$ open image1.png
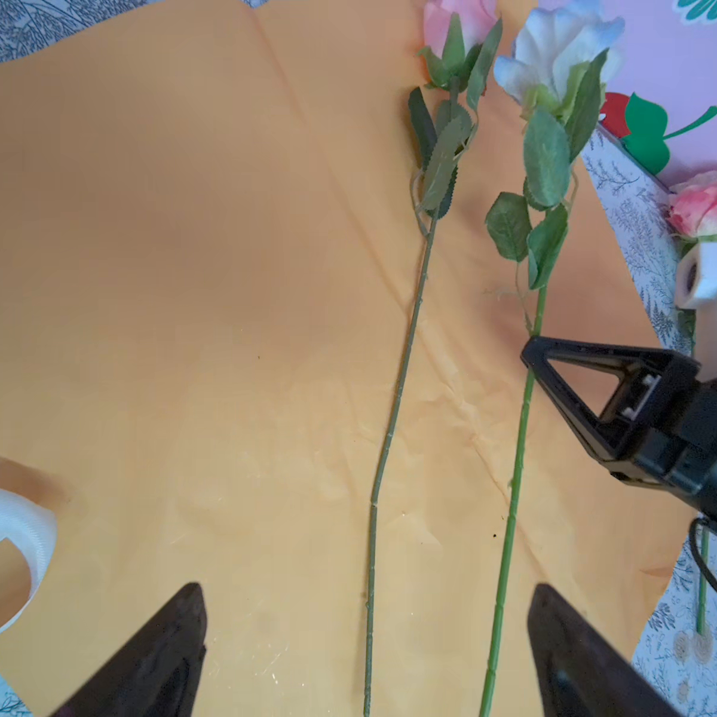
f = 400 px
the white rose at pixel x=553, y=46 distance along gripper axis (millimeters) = 245
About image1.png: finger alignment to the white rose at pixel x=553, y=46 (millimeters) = 119 to the right / 147 up
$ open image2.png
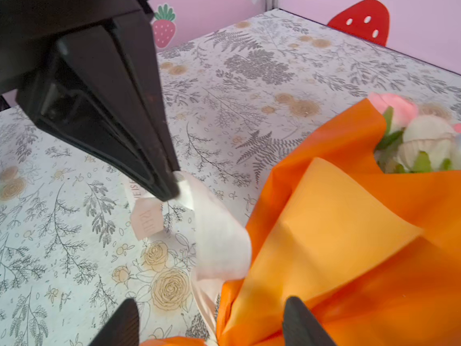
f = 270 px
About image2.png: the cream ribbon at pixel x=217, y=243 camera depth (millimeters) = 125
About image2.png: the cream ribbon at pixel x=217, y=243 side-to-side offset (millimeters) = 5 to the right
